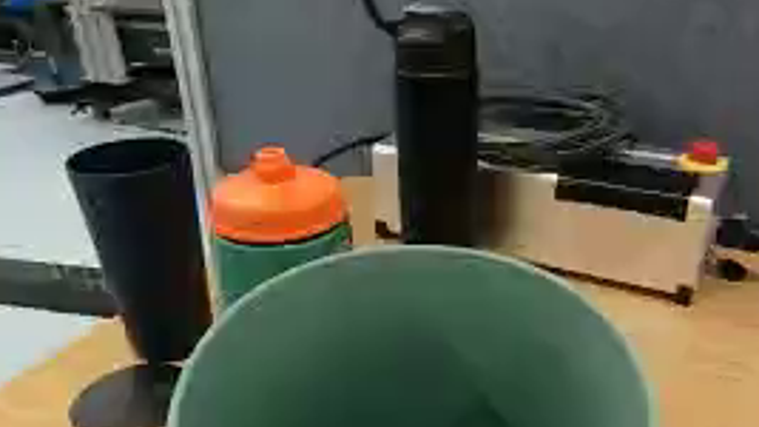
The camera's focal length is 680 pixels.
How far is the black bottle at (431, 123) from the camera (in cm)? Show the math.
True size ≈ 6.8 cm
Endpoints: (396, 123), (478, 123)
Size in pixels = 478 - 396 = 82 px
Depth = focal length × true size / size in pixels = 680 × 6.8 / 82 = 56.4 cm
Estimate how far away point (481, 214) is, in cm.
67.8
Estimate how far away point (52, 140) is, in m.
3.214
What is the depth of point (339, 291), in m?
0.129
